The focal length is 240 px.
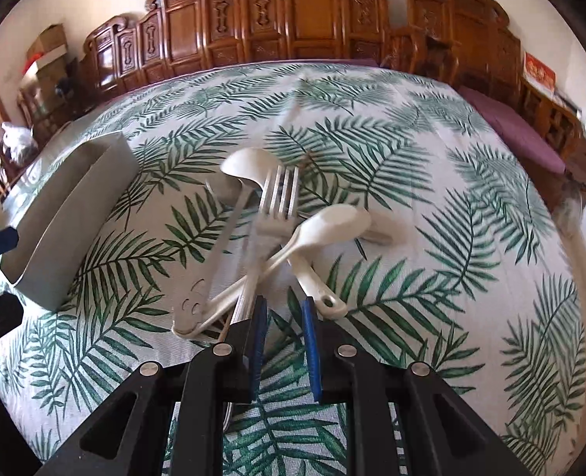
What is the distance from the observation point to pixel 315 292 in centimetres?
13.2

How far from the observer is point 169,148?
254 mm

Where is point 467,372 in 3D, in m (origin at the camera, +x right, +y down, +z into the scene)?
(0.108, 0.081, 0.100)

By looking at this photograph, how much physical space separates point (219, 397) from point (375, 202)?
170mm

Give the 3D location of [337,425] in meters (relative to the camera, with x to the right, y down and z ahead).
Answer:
(0.024, 0.097, 0.095)

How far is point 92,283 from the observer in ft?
0.495

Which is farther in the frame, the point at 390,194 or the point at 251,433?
the point at 390,194

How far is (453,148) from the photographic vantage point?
23.2 cm

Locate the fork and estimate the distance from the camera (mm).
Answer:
(278, 205), 167 mm

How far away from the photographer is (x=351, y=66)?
444 mm

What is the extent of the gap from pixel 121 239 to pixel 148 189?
64 millimetres

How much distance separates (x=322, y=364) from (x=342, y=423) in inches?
2.36

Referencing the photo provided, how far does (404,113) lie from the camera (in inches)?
11.16

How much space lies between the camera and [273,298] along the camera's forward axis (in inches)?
5.53

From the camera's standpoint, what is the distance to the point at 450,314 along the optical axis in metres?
0.124

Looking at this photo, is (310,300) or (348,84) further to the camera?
(348,84)

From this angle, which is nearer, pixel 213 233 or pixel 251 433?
pixel 251 433

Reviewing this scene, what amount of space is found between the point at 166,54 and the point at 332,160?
4.728ft
